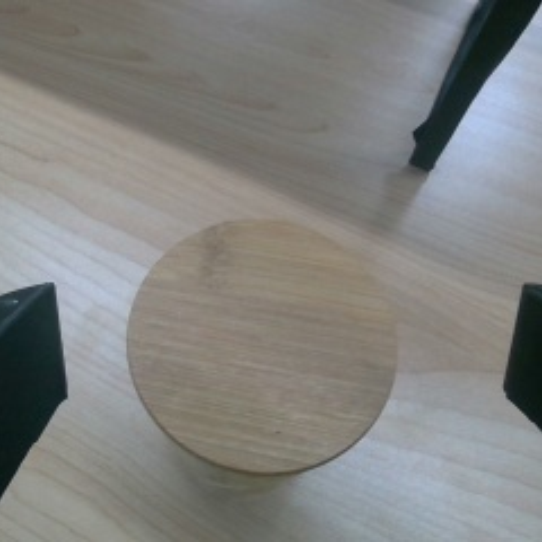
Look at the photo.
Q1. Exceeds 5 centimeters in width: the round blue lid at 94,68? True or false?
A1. not in the image

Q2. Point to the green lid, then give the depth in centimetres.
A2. not visible

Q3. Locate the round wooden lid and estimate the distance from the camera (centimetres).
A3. 263,339, 11.9 centimeters

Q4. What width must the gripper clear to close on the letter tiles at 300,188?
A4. no letter tiles in view

